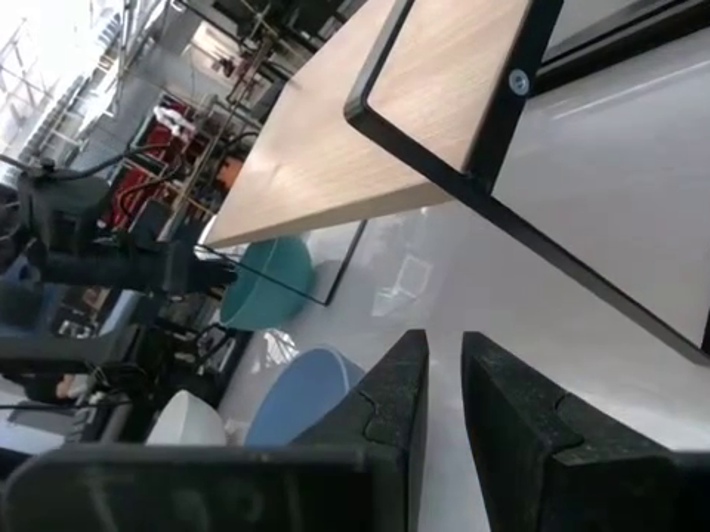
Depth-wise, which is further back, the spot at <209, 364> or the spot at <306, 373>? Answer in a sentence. Comparing the spot at <306, 373> and the spot at <209, 364>, the more distant object is the spot at <209, 364>.
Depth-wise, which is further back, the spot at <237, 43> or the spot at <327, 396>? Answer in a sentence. Comparing the spot at <327, 396> and the spot at <237, 43>, the more distant object is the spot at <237, 43>.
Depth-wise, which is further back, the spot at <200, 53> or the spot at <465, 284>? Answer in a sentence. Comparing the spot at <465, 284> and the spot at <200, 53>, the more distant object is the spot at <200, 53>.
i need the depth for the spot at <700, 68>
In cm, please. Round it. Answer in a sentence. As far as I can tell, the spot at <700, 68> is 27 cm from the camera.
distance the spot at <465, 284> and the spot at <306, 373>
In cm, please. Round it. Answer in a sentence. The 3D distance between the spot at <465, 284> and the spot at <306, 373> comes to 13 cm.
